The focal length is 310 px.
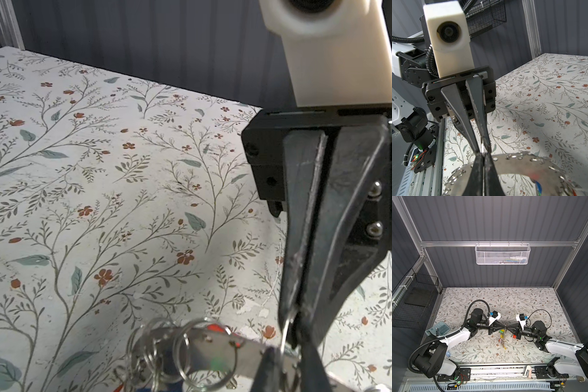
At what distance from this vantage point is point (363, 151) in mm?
111

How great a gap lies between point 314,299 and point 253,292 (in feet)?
0.75

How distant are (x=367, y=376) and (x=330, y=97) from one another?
0.25m

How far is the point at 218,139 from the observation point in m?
0.52

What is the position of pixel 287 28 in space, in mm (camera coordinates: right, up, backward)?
(34, 59, -110)

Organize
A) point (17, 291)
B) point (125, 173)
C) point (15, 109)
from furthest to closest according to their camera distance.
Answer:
point (15, 109) > point (125, 173) > point (17, 291)

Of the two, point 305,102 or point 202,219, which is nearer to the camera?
point 305,102

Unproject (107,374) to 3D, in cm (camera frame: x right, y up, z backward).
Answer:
(-6.3, -12.8, -27.4)

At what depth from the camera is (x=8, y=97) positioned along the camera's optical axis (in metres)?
0.57

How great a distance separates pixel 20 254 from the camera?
358 millimetres

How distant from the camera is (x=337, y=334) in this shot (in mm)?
281

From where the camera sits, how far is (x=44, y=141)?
0.49m

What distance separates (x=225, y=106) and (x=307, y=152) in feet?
1.65

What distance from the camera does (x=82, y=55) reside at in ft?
2.39

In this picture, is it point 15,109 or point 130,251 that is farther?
point 15,109

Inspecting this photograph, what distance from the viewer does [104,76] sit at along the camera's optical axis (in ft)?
2.13

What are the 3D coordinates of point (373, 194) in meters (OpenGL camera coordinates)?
(0.076, 0.000, -0.119)

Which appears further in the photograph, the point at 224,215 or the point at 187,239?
the point at 224,215

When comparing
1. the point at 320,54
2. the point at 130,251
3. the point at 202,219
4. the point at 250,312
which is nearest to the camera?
the point at 320,54

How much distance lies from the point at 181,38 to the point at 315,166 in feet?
1.95

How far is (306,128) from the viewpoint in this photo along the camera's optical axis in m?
0.13

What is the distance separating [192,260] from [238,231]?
0.208ft

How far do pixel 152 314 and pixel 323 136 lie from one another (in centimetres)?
23.8
